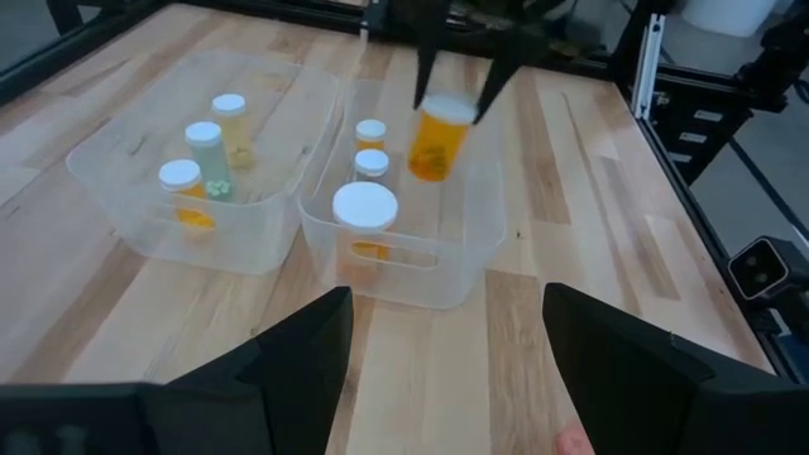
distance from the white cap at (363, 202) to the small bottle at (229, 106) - 16.4 cm.
